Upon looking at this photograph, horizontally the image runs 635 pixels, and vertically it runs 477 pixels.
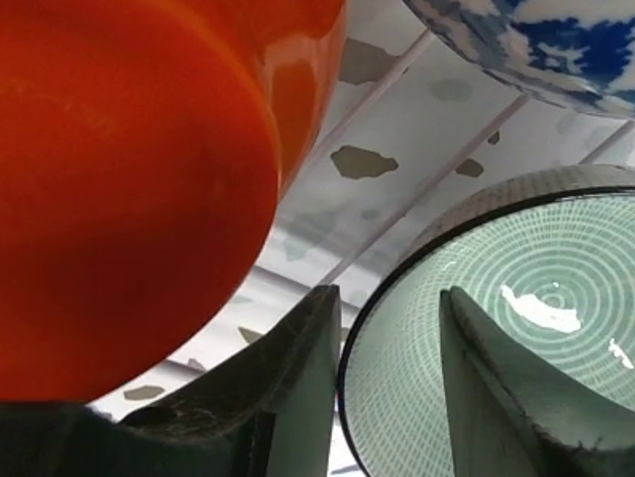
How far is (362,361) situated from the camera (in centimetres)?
14.7

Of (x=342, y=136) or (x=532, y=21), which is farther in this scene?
(x=342, y=136)

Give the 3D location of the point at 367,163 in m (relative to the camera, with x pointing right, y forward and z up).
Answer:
(0.014, 0.176, 0.021)

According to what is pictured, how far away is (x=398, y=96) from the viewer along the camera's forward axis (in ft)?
0.532

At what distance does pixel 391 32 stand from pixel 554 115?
5.6 centimetres

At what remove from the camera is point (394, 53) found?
15.4cm

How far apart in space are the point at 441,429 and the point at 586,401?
0.322 feet

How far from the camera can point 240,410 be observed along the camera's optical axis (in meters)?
0.079

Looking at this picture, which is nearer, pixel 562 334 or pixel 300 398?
pixel 300 398

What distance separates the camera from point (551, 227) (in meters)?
0.158

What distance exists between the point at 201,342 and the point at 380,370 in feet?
0.276

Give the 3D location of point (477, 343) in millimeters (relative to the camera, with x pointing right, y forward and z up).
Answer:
(27, 103, -18)

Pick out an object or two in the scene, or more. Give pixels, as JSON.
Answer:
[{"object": "orange bowl", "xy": [75, 104]}]

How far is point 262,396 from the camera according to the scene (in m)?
0.085

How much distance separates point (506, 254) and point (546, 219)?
0.015 meters

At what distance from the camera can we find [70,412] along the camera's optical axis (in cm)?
3.8

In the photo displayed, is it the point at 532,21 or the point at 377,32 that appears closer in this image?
the point at 532,21

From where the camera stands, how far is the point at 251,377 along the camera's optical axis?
0.305 ft
